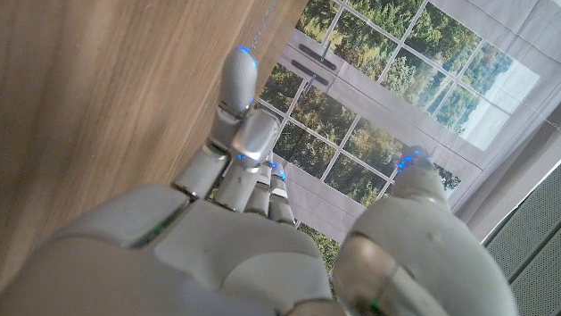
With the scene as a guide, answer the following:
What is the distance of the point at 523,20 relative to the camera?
1.781 ft

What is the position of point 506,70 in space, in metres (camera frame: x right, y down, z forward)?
(0.653, -0.231, 0.566)

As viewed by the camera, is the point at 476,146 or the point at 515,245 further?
the point at 515,245

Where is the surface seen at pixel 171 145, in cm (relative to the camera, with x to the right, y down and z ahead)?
(-14.6, -1.5, 27.5)

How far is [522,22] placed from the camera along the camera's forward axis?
0.54 m

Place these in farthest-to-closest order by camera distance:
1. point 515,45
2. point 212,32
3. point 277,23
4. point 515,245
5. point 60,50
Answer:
1. point 515,245
2. point 515,45
3. point 277,23
4. point 212,32
5. point 60,50

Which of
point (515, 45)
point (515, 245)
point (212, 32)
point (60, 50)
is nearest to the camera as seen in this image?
point (60, 50)

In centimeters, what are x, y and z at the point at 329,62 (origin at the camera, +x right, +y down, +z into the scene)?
(14.8, -26.2, 60.1)

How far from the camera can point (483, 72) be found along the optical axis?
573mm

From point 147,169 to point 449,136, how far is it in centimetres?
78.6

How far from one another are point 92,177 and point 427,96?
762 mm

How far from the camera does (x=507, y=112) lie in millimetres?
584

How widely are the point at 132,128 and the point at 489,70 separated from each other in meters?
0.86

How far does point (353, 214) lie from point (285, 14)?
0.58 m

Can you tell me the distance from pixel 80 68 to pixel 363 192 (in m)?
0.69

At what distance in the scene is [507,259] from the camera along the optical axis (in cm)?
106.5

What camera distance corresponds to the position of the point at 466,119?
59.8 cm

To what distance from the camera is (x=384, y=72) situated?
1.957 feet

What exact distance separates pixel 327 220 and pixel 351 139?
10.61 inches

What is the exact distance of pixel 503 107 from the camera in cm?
58.2

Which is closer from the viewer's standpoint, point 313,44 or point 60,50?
point 60,50

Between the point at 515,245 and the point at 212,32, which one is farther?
the point at 515,245

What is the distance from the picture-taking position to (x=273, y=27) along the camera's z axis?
41.8cm
